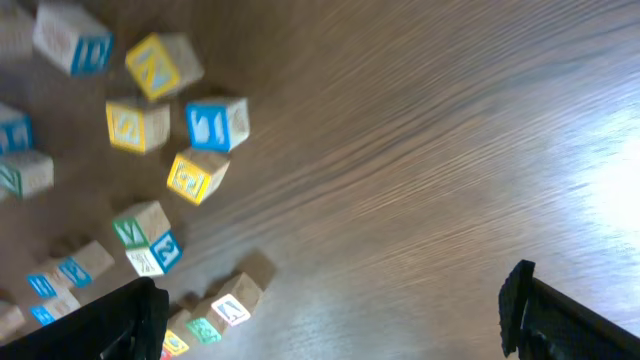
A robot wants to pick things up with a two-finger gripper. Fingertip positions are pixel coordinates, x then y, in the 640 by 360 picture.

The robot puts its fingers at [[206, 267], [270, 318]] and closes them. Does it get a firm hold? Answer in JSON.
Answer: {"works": true}

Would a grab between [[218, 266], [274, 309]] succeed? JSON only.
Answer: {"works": true}

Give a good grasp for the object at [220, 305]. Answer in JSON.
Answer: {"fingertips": [[215, 263], [268, 318]]}

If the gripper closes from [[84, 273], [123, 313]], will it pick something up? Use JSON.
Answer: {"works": false, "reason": "slips"}

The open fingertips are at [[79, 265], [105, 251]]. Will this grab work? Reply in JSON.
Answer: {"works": true}

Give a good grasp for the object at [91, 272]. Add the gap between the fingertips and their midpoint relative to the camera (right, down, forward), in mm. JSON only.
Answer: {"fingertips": [[70, 236], [113, 280]], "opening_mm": 64, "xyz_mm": [-241, 86, 346]}

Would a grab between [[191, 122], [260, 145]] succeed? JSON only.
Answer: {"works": true}

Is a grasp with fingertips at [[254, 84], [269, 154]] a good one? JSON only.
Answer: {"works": false, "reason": "slips"}

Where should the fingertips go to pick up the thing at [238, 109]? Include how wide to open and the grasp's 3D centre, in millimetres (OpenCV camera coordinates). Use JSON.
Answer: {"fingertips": [[228, 83], [236, 152]], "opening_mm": 52, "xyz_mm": [-62, -43, 238]}

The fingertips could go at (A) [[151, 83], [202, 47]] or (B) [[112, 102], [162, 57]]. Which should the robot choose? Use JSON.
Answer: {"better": "A", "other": "finger_hits_object"}

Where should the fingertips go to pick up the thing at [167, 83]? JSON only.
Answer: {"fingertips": [[155, 32], [193, 97]]}

